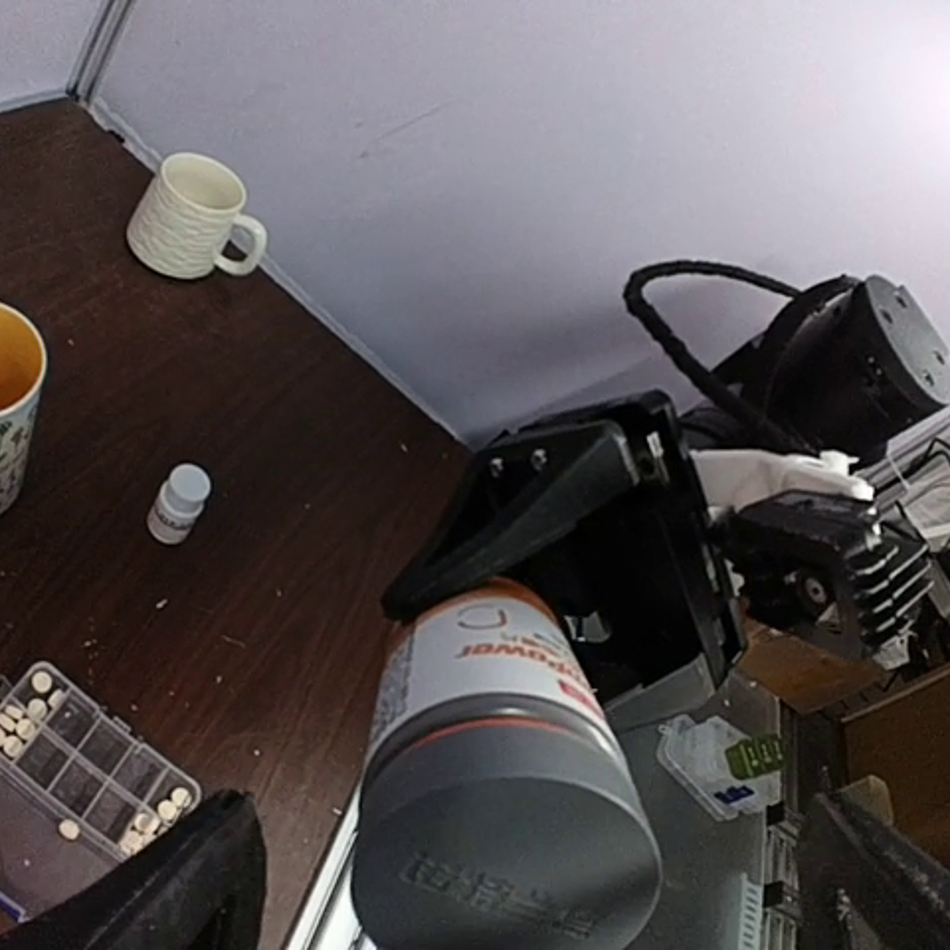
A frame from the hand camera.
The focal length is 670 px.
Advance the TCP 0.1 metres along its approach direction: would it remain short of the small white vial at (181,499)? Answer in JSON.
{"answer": true}
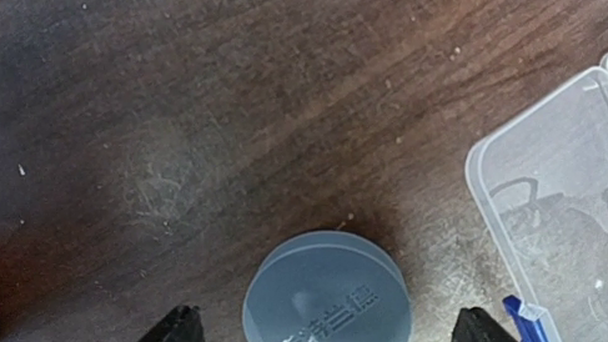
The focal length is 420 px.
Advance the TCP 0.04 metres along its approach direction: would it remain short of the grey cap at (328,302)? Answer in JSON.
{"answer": false}
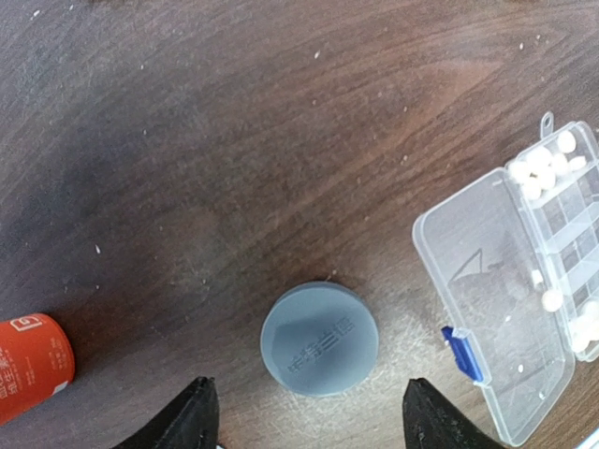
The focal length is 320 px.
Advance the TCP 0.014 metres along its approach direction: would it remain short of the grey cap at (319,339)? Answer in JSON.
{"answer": true}
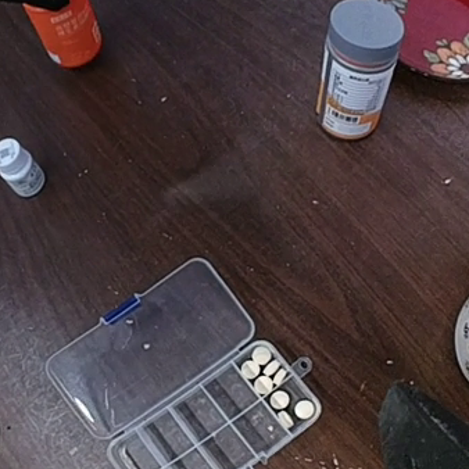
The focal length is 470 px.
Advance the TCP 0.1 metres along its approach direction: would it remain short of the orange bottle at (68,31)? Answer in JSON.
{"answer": true}
